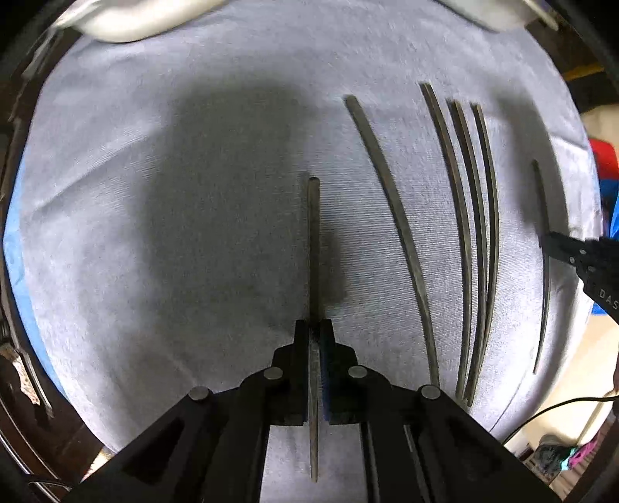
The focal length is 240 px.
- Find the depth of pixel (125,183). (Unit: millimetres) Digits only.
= 99
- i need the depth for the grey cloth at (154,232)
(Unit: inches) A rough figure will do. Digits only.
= 4
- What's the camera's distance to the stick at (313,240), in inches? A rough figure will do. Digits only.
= 4
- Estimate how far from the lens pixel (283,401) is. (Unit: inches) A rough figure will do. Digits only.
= 3
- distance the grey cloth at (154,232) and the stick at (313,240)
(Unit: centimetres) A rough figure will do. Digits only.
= 8
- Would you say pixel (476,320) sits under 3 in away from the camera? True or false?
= false
